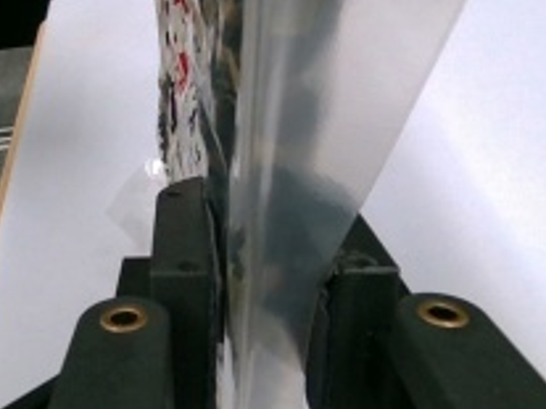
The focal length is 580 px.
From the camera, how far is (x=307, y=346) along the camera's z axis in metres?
0.085

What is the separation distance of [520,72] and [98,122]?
278 millimetres

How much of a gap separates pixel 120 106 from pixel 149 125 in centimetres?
3.2

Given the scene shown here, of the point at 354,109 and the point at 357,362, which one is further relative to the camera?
the point at 357,362

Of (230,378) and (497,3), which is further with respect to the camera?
(497,3)

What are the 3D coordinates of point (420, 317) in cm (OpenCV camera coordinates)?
(1.8, 1.4, 7.6)

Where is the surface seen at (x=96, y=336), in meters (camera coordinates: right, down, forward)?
(-0.021, 0.016, 0.067)

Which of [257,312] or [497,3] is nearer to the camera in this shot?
[257,312]

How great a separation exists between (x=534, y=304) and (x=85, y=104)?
0.294 meters

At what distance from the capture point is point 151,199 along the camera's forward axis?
0.315m

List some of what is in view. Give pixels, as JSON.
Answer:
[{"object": "clear film", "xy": [338, 27]}]

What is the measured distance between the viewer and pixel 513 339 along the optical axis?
26.5 centimetres

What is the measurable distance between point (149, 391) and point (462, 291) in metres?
0.245

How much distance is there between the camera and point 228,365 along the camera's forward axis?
0.084m

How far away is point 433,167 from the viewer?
0.336 m

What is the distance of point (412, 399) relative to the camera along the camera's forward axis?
0.242 feet

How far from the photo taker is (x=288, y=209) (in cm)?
6.9

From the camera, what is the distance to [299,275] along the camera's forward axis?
0.076 m
